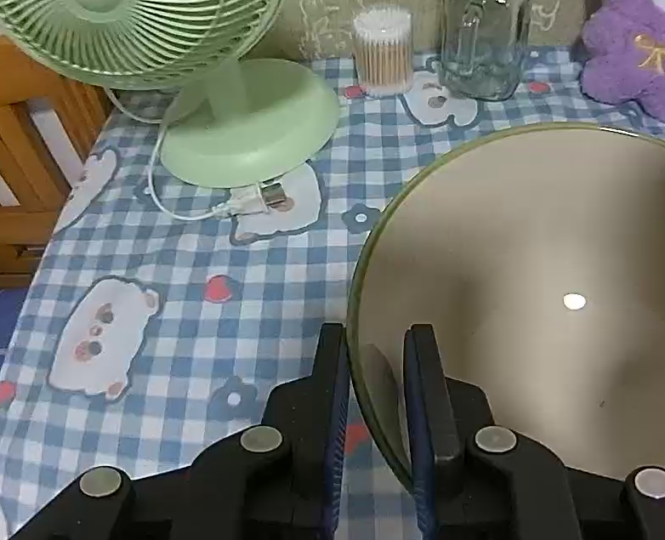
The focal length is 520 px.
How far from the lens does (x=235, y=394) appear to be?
31.7 cm

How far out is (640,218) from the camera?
0.136m

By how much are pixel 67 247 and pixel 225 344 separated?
17.8cm

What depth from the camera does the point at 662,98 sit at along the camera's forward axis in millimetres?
392

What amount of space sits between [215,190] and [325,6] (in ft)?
0.722

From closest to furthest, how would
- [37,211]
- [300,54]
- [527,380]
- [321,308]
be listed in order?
[527,380] < [321,308] < [300,54] < [37,211]

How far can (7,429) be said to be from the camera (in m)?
0.308

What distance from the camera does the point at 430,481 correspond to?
75 mm

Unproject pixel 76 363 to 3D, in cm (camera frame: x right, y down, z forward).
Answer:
(-18.1, 7.0, 33.7)

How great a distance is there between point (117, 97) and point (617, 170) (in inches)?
21.55

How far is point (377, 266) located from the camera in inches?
4.84

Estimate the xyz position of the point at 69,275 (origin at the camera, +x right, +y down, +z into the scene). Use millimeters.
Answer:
(-212, 10, 385)

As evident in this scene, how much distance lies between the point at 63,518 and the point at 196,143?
1.325 feet

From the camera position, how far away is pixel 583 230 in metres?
0.144

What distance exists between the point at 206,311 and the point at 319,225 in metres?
0.105

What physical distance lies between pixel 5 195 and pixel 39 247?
4.80 inches

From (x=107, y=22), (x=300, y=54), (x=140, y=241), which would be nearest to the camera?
(x=107, y=22)

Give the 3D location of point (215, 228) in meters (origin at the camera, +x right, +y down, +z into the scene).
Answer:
(-0.090, -0.031, 0.397)

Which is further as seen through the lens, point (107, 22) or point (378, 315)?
point (107, 22)

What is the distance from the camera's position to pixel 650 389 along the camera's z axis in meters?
0.139

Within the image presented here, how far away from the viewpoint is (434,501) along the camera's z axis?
0.073m

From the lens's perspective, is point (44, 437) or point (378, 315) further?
point (44, 437)

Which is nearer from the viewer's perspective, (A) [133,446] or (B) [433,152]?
(A) [133,446]
